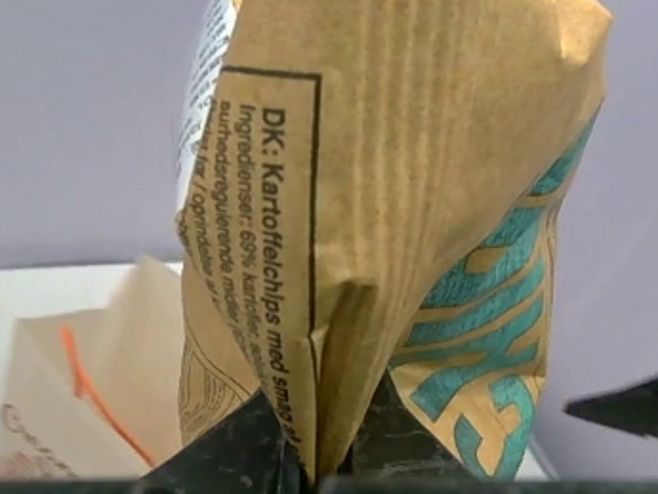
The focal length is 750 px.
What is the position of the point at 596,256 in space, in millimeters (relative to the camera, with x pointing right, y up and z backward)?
(312, -11, -860)

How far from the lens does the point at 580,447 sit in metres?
0.880

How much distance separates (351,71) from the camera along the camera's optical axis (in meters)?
0.070

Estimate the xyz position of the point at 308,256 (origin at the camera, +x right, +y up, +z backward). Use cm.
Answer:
(-0.2, -0.1, -7.6)

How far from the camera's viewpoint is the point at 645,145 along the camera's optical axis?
80.2cm

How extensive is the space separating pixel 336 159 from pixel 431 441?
4.0 cm

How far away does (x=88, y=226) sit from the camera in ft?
2.716

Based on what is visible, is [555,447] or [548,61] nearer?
[548,61]

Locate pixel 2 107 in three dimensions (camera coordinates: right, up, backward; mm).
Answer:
(-291, 124, -686)

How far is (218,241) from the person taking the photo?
81 millimetres

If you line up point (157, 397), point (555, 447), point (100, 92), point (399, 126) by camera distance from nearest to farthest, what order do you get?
point (399, 126)
point (157, 397)
point (100, 92)
point (555, 447)

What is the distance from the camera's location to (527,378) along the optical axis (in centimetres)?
18.0

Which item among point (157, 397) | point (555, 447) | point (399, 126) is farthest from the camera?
point (555, 447)

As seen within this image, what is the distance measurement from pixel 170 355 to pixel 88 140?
303 mm

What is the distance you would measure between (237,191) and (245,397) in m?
0.055

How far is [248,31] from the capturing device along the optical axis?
0.071 m

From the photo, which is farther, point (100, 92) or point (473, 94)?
point (100, 92)

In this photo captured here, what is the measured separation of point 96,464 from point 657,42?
0.688 meters

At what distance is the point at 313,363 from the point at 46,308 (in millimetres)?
774

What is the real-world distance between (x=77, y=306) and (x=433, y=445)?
774 millimetres

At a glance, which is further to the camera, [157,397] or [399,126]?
[157,397]

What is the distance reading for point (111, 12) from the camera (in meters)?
0.661

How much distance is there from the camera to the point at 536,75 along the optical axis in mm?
84
